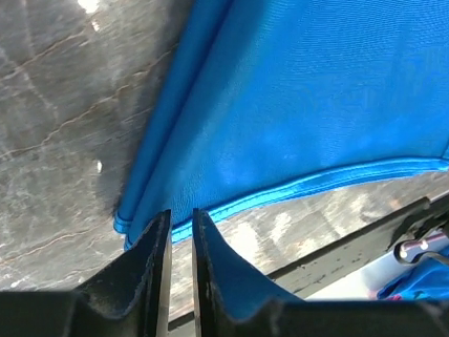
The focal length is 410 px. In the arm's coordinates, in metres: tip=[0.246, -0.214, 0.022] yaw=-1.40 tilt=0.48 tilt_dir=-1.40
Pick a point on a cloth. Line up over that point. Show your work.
Cloth: pixel (345, 47)
Going straight down, the gripper lands at: (169, 200)
Gap right in the image ≈ 0.078 m
Gap up in the image ≈ 0.038 m
Image right, in the arm's axes = (cos(yaw), sin(yaw)) = (cos(-1.40), sin(-1.40)) = (0.170, -0.985)
Image up, in the arm's axes = (-sin(yaw), cos(yaw)) = (0.985, 0.170)
Move = gap right * image right + gap up * image up = 0.078 * (0.170, -0.985) + 0.038 * (0.985, 0.170) = (0.051, -0.070) m
Goal = tip + move = (0.246, -0.214) + (0.051, -0.070) = (0.297, -0.284) m
Distance to move = sqrt(0.051^2 + (-0.070)^2) = 0.087 m
Lined up before the move (within 0.02 m)? 0.087 >= 0.02, so no
